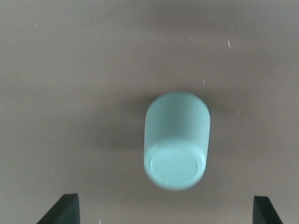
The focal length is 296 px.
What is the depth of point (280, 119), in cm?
33.8
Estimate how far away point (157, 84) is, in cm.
32.1
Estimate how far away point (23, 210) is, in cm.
39.4
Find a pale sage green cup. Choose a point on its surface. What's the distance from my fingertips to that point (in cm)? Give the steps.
Where the fingertips would meet: at (169, 203), depth ≈ 16.4 cm
Pale sage green cup: at (176, 149), depth ≈ 24.9 cm
Ahead = object depth − fingertip depth = 24.9 − 16.4 = 8.5 cm
Right of the fingertips ≈ 0.0 cm
Down from the fingertips ≈ -1.4 cm
Distance = √(ahead² + right² + down²) = √(8.5² + 0.0² + (-1.4)²) = 8.6 cm
